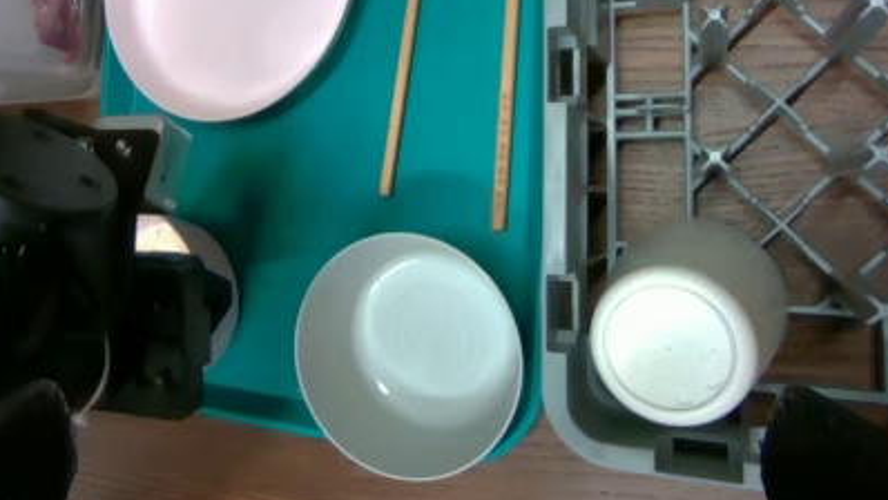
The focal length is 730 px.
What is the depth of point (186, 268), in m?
0.30
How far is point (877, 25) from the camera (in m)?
0.25
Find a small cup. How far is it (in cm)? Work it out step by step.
Pixel: (692, 313)
Opposite edges: (609, 283), (769, 363)
Apparent size = √((769 − 609)² + (363 − 283)²) = 179 px
Real size ≈ 5.9 cm
Distance from the camera = focal length × real size ÷ apparent size = 730 × 5.9 ÷ 179 = 24.1 cm
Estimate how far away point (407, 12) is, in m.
0.41
